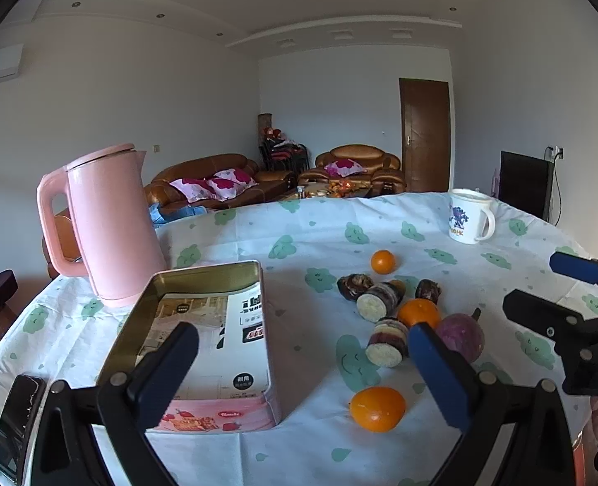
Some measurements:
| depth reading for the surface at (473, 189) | 296 centimetres |
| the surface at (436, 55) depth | 299 centimetres |
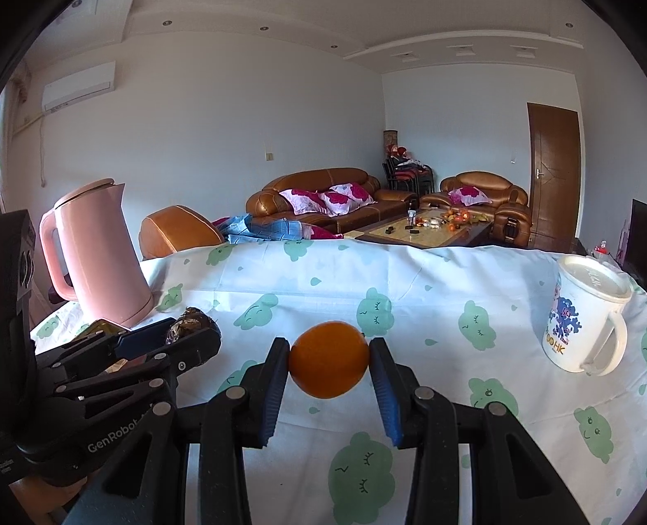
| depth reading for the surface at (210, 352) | 14 centimetres |
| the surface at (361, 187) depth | 335 centimetres |
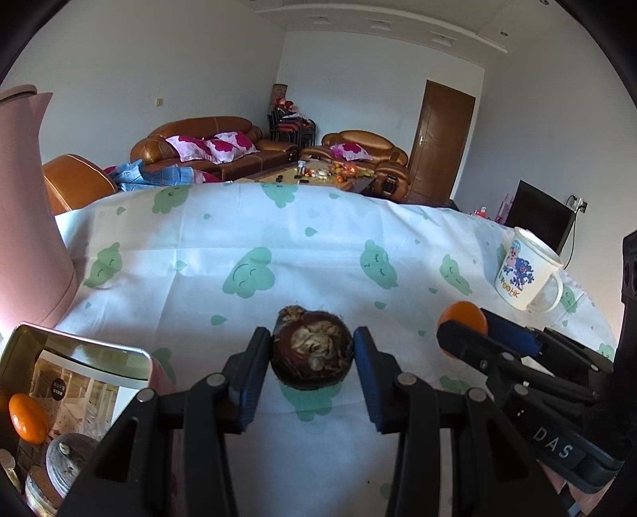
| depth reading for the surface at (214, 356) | 16 centimetres |
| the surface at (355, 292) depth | 24 centimetres |
